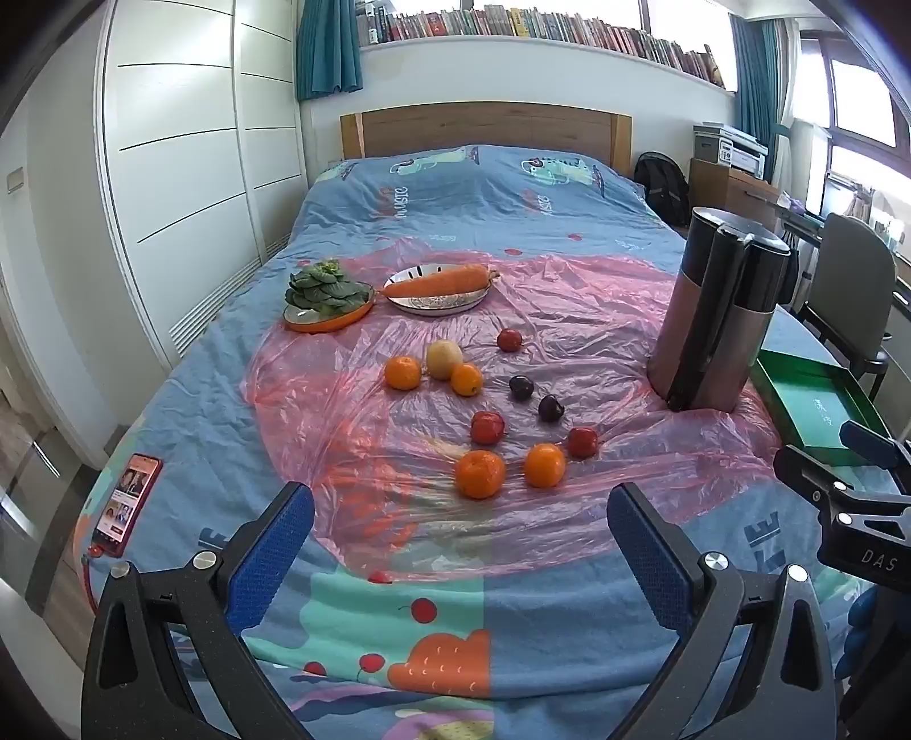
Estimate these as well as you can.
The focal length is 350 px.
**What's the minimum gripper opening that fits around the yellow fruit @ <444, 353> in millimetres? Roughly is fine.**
It's about 45 mm across.

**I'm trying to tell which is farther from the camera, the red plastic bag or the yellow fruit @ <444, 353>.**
The yellow fruit, by depth.

